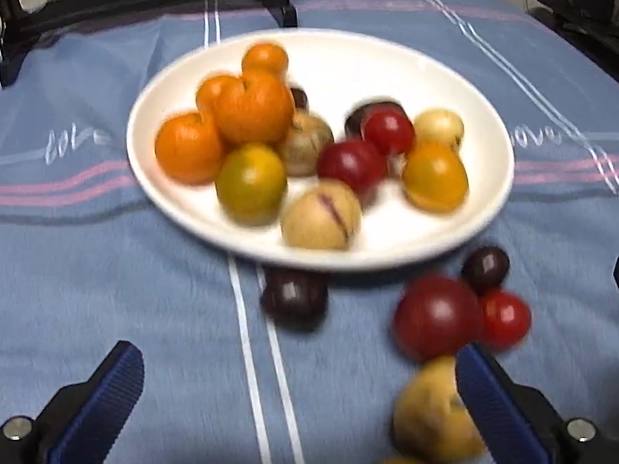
the depth move for the white plate at <364, 73> to reach the dark plum at <294, 300>, relative to the camera, is closer
The horizontal direction the dark plum at <294, 300> must move in the image to reach the tan fruit at <431, 419> is right.
Distance to the camera of the white plate at <364, 73>, compared with the big red plum at <434, 317>: farther.
the white plate at <364, 73> is the destination; in depth from the camera, the tan fruit at <431, 419> goes farther
To reach the dark plum at <294, 300>, the big red plum at <434, 317> would have to move horizontally in the image, toward the left.
The answer for where the white plate at <364, 73> is vertically in the image relative to the tan fruit at <431, 419> is up.
